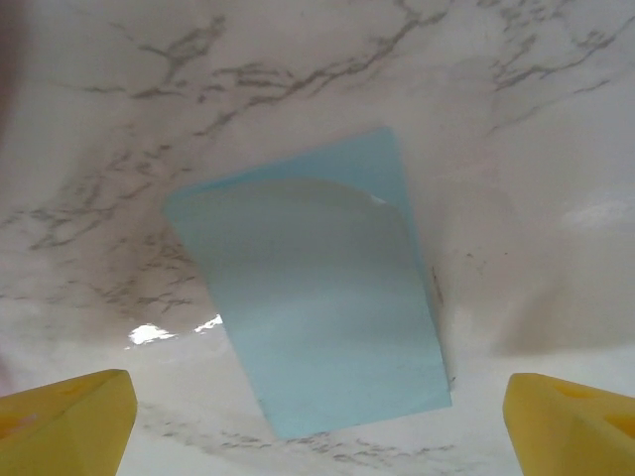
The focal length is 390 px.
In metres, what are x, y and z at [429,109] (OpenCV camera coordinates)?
(0.023, -0.027, 0.081)

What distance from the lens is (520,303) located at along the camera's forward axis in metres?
0.097

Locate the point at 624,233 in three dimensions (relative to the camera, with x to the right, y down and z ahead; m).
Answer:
(0.071, -0.002, 0.089)

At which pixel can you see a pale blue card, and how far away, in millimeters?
(317, 317), 100 millimeters

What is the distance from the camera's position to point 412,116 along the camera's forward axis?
82 mm

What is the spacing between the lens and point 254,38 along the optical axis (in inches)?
3.03

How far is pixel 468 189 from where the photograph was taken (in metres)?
0.087

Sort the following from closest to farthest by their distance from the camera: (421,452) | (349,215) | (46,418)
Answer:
(46,418)
(349,215)
(421,452)

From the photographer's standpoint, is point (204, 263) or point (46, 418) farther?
point (204, 263)

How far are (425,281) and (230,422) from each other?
0.234ft

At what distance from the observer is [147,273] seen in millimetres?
97

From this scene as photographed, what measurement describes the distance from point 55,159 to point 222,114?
0.131 ft

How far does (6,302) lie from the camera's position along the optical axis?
0.334 feet

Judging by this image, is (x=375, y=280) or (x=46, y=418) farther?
(x=375, y=280)

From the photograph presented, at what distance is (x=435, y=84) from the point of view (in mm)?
79

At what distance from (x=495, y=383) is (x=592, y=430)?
0.042 m

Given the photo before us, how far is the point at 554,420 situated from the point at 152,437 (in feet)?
0.357

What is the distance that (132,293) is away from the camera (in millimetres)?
100
